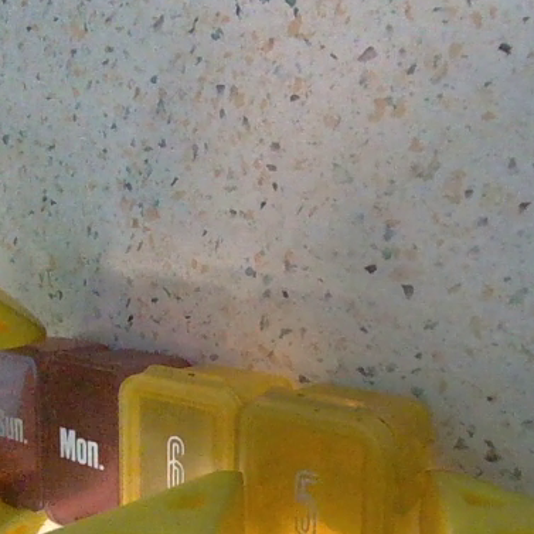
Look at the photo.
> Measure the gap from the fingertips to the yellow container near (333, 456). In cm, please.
1.1 cm
